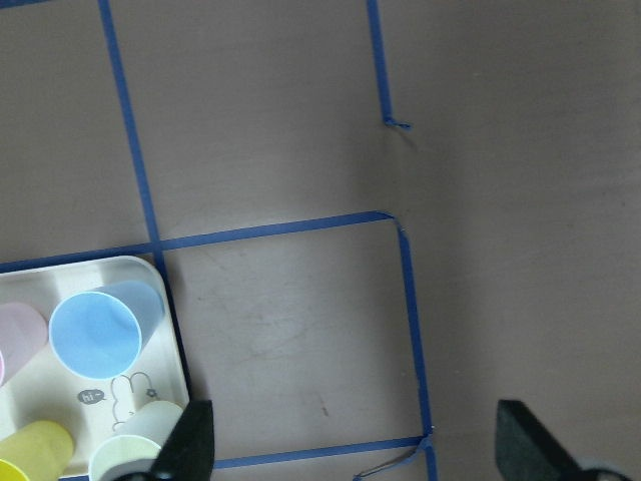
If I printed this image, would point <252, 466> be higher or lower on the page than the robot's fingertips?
Lower.
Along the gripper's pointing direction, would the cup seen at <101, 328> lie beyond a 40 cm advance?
No.
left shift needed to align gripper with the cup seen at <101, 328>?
Yes.
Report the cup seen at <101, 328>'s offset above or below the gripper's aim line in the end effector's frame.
Down 5.6 cm.
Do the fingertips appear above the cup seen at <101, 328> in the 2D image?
No.
